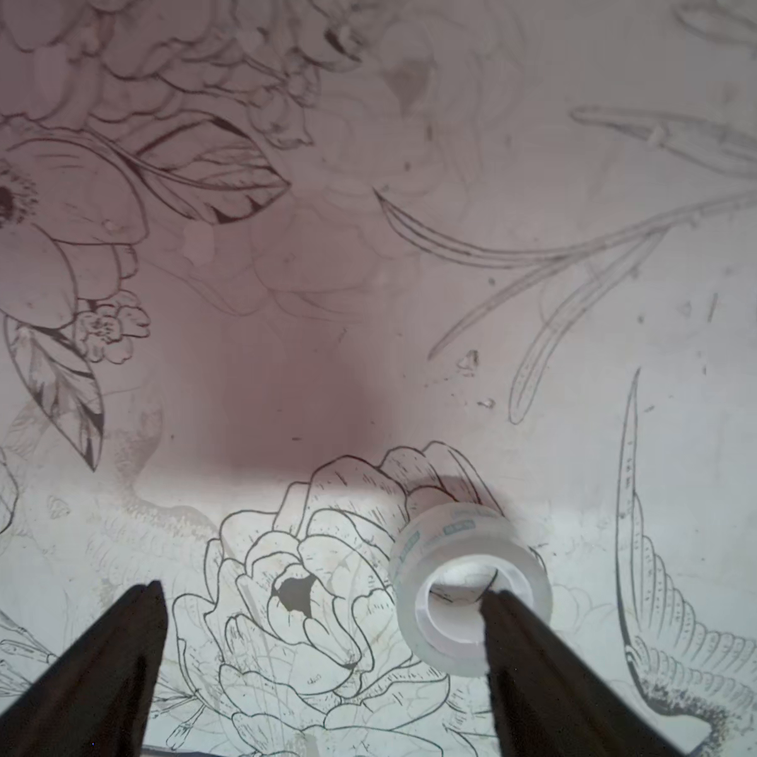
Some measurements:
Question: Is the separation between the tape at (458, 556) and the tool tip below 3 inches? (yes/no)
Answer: yes

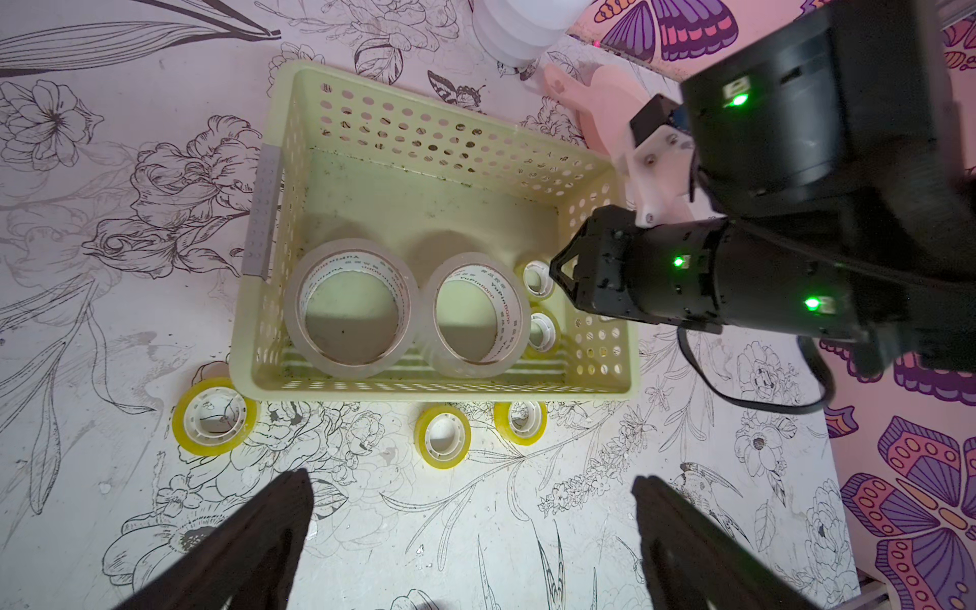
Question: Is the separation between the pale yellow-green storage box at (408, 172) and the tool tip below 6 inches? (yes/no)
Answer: no

